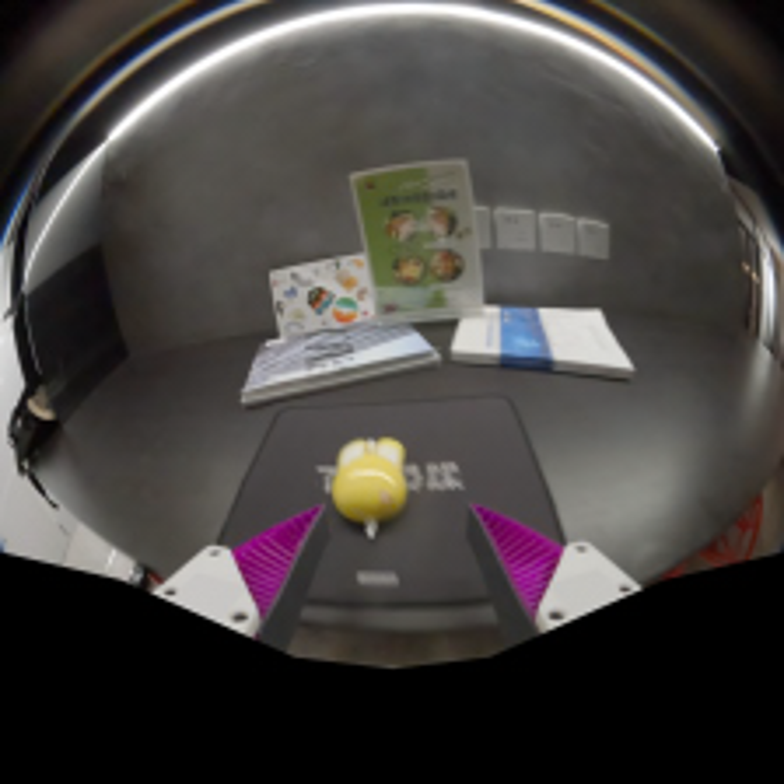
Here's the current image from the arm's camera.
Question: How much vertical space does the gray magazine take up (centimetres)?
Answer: It stands 2.5cm high.

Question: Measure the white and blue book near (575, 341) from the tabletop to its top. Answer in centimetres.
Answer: I'd say 3.0cm.

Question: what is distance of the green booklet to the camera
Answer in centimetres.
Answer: I'd estimate 50.6cm.

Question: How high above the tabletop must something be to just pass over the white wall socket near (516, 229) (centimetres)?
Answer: Its top is 22.8cm up.

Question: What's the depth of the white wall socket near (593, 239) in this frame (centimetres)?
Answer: 52.5cm.

